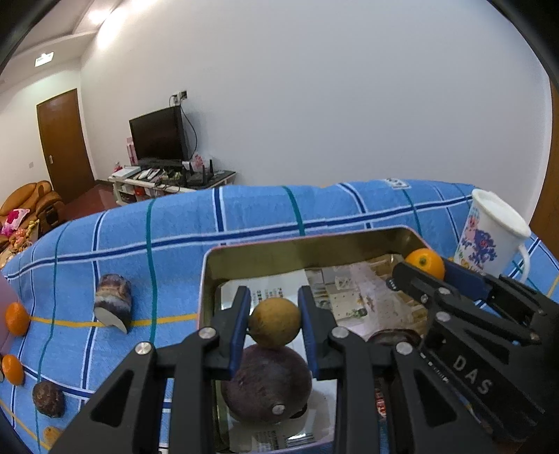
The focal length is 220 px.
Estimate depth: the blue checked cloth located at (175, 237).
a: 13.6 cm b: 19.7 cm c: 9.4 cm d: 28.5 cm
b
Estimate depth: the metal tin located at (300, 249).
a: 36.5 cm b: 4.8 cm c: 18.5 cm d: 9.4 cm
c
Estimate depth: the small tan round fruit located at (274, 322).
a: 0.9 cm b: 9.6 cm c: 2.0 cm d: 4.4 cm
b
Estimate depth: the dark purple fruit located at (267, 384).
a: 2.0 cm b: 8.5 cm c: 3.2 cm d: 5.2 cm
b
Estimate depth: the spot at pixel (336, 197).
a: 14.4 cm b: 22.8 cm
b
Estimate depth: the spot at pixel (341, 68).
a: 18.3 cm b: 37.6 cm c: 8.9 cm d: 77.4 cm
d
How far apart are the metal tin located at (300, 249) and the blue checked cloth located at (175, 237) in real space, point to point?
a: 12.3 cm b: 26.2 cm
a
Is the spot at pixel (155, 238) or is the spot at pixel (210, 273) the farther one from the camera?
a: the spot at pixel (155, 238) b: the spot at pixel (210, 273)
a
